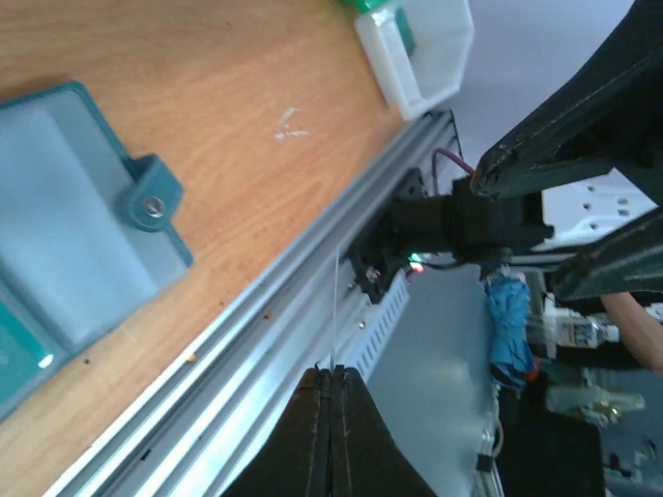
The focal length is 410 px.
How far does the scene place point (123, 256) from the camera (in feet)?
0.60

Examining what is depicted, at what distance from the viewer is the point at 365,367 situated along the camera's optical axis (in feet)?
1.28

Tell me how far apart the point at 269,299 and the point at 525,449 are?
132.2 centimetres

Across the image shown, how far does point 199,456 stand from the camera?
0.776 feet

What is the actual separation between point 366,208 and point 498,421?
2.071ft

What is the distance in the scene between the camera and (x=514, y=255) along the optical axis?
370 millimetres

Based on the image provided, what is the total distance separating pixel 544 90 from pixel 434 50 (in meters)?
0.20

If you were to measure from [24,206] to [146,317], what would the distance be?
3.18 inches

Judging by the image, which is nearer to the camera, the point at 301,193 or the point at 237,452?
the point at 237,452

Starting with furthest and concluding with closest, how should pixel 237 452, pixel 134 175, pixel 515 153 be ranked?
pixel 237 452, pixel 134 175, pixel 515 153

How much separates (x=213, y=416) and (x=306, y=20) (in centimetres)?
31.9

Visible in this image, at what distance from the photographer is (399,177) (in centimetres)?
48.4

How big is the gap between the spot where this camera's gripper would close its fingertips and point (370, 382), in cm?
32.2

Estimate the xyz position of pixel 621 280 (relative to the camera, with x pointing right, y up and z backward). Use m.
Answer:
(0.070, -0.008, -0.096)

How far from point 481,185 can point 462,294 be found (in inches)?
22.76

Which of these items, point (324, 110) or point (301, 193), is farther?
point (324, 110)

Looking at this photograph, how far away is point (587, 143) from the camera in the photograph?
139 mm

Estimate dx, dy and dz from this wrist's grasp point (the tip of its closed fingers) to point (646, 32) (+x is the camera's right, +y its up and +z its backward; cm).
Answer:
(7.9, 8.7, -0.5)

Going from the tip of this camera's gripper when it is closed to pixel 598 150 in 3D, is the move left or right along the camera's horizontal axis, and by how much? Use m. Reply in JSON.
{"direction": "right", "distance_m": 0.092}

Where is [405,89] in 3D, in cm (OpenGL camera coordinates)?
(8.1, 16.4, -42.6)

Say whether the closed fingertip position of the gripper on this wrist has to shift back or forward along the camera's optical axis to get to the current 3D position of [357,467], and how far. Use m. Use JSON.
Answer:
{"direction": "back", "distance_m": 0.040}

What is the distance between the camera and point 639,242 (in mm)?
87

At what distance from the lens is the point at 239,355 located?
0.27 m

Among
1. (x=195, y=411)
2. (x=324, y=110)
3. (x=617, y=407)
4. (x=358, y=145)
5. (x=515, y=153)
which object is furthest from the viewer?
(x=617, y=407)

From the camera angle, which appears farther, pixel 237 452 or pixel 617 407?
pixel 617 407

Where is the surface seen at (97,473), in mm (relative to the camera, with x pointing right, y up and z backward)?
(-112, -111, -196)

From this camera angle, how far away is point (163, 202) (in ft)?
0.62
